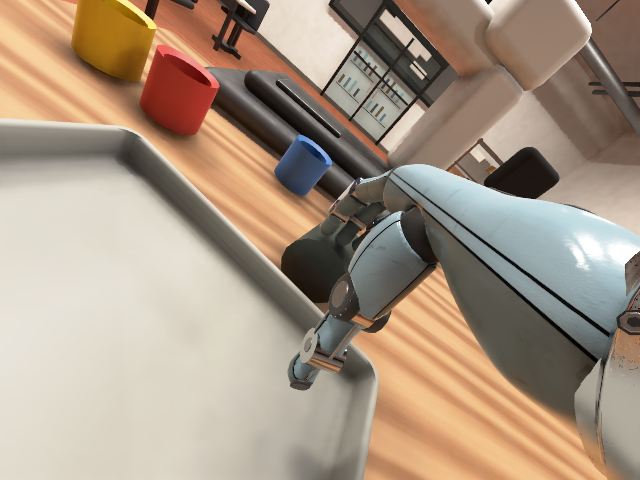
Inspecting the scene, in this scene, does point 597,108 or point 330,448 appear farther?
point 597,108

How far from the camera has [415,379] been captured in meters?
0.316

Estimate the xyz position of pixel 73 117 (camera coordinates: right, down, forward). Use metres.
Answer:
(-0.234, -0.116, 0.247)

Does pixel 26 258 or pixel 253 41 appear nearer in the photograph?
pixel 26 258

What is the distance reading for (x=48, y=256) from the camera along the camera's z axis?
0.156 m

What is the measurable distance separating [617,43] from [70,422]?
10.768m

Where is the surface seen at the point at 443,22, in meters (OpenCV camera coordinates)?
(0.251, -0.443, 0.529)

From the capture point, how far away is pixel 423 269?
0.340 feet

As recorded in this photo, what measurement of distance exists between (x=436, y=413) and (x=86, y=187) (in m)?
0.408

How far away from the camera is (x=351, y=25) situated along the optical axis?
7.785 m

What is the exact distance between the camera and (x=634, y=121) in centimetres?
668.1

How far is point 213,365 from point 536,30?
2.513 feet

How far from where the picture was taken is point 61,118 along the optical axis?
0.777ft

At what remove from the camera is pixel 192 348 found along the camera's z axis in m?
0.174

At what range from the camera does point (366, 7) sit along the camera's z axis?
7566mm

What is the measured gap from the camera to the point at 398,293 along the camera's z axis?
0.110m

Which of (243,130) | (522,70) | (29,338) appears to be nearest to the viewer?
(29,338)

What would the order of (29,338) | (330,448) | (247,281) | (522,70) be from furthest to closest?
(522,70), (247,281), (330,448), (29,338)

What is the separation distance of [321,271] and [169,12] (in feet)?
16.935

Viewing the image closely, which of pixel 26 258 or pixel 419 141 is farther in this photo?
pixel 419 141

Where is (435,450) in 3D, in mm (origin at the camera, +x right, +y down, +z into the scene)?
(115, 210, 260)

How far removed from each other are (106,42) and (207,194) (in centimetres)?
21.2

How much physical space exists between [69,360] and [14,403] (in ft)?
0.074
